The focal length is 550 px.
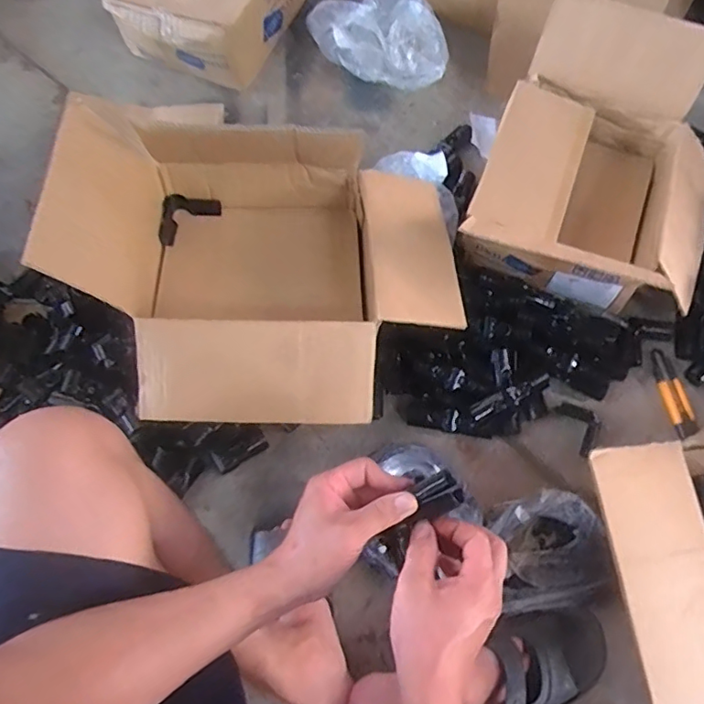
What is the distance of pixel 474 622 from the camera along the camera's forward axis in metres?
0.415

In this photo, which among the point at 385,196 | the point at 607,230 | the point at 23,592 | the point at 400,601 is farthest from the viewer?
the point at 607,230

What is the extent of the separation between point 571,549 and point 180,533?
0.515m

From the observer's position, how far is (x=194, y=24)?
1.065 m

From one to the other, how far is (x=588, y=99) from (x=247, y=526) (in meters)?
0.886

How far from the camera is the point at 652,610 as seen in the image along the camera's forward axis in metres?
0.613

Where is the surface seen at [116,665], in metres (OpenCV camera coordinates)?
(-0.174, 0.232, 0.417)

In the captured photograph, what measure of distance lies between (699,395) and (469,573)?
0.617 m

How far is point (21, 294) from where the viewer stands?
0.989 metres

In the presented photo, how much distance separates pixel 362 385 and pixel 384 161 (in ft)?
1.342

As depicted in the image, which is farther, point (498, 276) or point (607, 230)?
point (607, 230)

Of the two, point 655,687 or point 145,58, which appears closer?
point 655,687

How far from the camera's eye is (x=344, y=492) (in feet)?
1.637

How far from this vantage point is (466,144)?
3.308 ft

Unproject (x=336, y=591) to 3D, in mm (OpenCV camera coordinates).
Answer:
(-21, 328, 761)

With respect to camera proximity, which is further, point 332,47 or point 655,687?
point 332,47

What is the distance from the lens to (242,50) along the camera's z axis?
3.461 ft

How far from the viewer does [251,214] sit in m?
0.905

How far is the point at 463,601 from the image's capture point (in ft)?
1.373

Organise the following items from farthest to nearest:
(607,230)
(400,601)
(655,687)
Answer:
(607,230)
(655,687)
(400,601)

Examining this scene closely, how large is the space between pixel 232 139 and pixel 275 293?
0.233m

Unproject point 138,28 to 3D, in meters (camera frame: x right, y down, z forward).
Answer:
(-0.433, -0.657, 1.121)

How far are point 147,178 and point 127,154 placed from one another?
0.043 m
